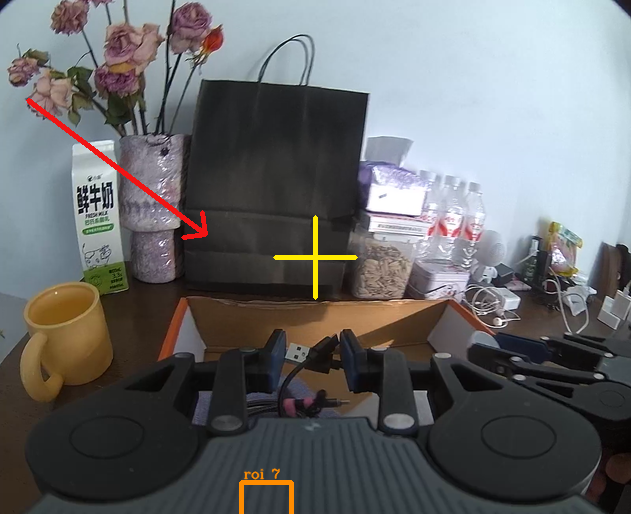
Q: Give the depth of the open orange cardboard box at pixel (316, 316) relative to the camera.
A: about 32.1 centimetres
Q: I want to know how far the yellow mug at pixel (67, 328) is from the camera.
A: about 19.4 centimetres
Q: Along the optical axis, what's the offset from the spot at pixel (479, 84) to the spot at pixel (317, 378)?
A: about -18.1 centimetres
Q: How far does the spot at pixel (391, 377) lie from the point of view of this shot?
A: about 8.2 centimetres
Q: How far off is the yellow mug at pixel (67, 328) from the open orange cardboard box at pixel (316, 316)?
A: about 26.0 centimetres
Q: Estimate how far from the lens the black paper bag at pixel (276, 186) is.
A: about 41.9 centimetres
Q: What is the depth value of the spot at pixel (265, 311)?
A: about 30.7 centimetres
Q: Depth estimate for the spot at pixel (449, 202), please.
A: about 54.3 centimetres
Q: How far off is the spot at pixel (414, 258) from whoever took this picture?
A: about 48.9 centimetres
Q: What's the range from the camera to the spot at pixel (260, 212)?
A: about 42.9 centimetres
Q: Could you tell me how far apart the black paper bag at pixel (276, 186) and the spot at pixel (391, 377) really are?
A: about 37.6 centimetres
